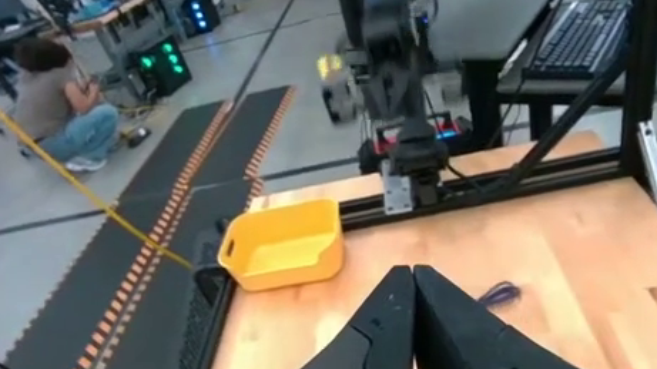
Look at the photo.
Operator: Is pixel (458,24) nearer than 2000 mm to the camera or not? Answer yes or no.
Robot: yes
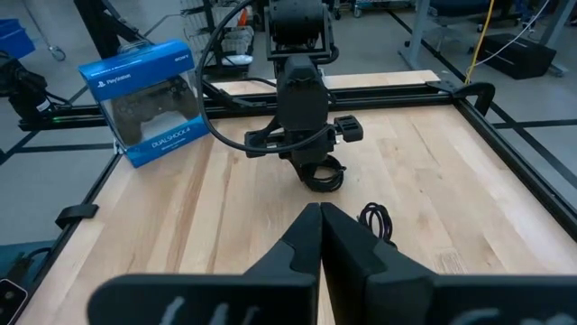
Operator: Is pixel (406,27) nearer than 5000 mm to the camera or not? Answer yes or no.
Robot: yes
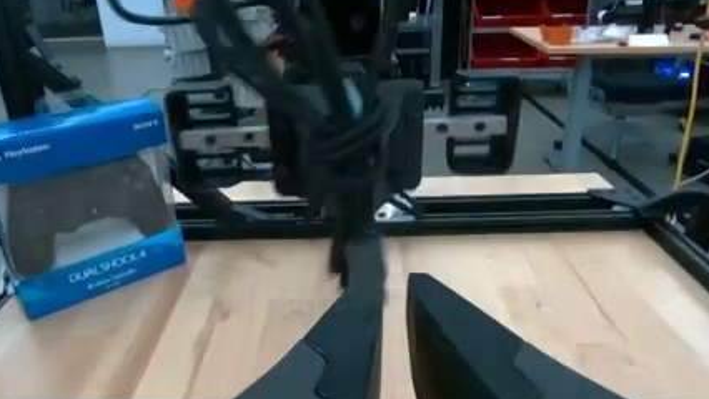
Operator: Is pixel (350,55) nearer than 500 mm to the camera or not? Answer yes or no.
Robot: yes
